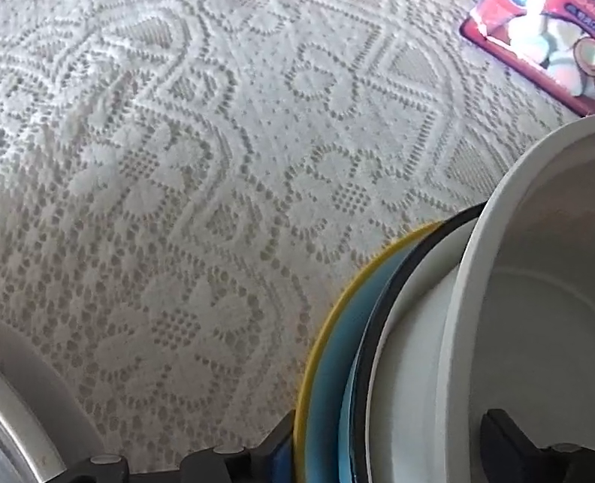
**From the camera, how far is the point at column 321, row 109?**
Approximately 27.1 cm.

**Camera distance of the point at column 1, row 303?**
Approximately 19.7 cm.

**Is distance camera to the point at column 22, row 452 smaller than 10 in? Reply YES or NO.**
YES.

